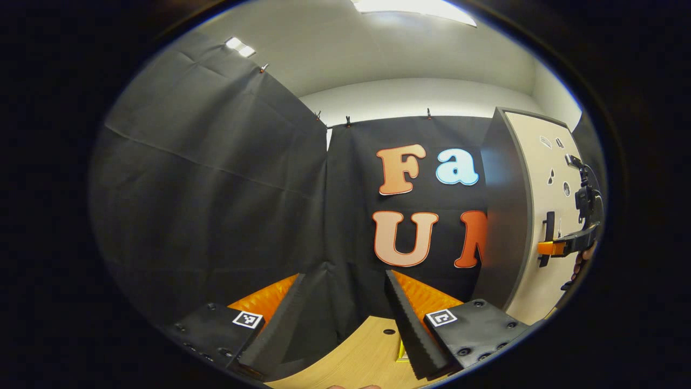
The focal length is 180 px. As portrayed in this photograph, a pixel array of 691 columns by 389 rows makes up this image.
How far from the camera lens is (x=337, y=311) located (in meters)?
0.80

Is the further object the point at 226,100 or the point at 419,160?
the point at 419,160

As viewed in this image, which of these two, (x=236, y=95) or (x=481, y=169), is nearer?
(x=236, y=95)

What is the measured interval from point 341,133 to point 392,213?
0.69 meters

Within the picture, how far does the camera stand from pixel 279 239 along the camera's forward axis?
0.64 m

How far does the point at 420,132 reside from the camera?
913 mm

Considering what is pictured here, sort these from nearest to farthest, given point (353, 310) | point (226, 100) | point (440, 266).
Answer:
point (226, 100)
point (440, 266)
point (353, 310)

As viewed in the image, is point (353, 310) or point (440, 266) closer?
point (440, 266)

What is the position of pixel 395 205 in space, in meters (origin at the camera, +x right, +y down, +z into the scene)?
(0.258, 0.052, 0.838)

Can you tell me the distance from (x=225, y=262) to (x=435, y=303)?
0.57 metres

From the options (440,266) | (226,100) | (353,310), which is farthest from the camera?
(353,310)

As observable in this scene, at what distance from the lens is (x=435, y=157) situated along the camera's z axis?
81.1 centimetres

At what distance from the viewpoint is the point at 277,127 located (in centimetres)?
66.5

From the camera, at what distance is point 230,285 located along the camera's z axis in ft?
1.31

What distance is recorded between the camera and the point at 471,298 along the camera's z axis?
0.49m

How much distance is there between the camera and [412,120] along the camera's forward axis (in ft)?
3.19

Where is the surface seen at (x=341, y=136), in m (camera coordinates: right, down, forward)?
(-0.022, -0.446, 1.090)

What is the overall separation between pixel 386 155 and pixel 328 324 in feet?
3.95

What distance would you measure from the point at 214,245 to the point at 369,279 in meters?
0.74

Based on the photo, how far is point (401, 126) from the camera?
0.99 meters

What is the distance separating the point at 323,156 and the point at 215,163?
2.282 ft

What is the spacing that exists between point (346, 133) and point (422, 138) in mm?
500

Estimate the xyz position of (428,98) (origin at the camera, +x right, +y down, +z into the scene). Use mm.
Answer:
(832, -1098, 1308)
